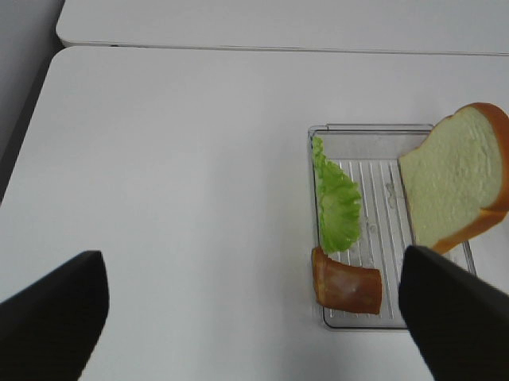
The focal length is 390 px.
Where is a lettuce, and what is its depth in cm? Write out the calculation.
Position in the image: (338, 196)
Opposite edges: (317, 195), (358, 191)
Apparent size = √((358 - 317)² + (195 - 191)²) = 41 px
True size ≈ 4.5 cm
Depth = focal length · true size / apparent size = 390 · 4.5 / 41 = 42.8 cm
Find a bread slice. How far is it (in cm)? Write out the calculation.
Position in the image: (455, 176)
Opposite edges: (454, 114), (454, 246)
Apparent size = 246 - 114 = 132 px
True size ≈ 11.5 cm
Depth = focal length · true size / apparent size = 390 · 11.5 / 132 = 34.0 cm
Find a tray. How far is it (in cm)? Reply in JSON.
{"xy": [367, 150], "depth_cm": 43.0}
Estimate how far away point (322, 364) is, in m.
0.345
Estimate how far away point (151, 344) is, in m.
0.352
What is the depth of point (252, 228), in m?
0.402
